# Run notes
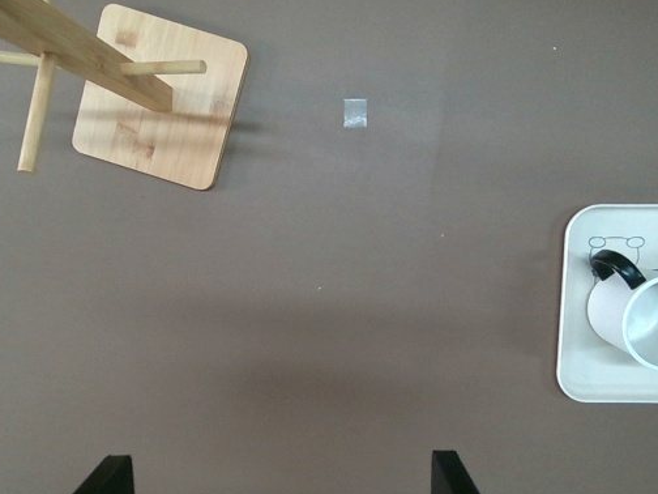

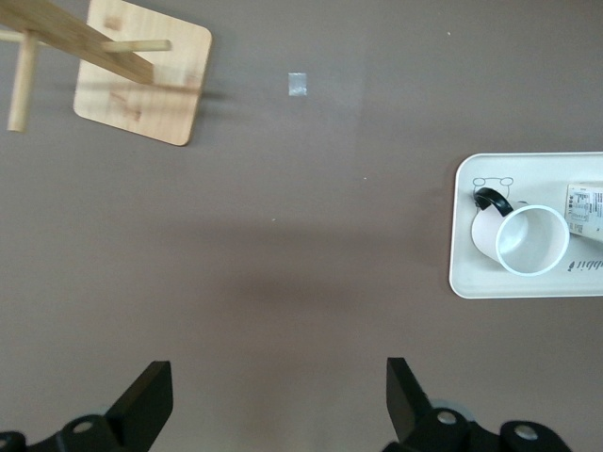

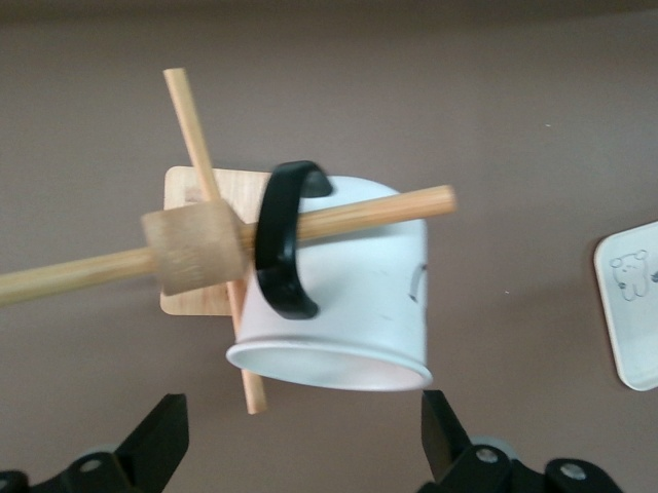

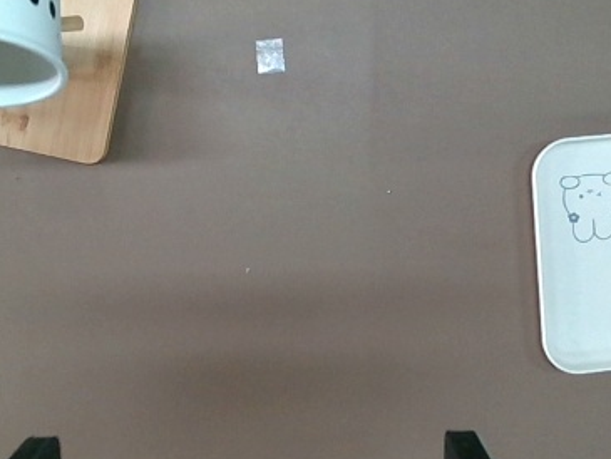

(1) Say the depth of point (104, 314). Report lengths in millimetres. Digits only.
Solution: 590
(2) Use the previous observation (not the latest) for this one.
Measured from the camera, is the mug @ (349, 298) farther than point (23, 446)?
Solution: no
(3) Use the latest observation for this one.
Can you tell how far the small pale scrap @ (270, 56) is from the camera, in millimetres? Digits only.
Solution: 572
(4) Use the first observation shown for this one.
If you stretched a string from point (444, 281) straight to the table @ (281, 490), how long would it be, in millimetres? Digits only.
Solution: 310
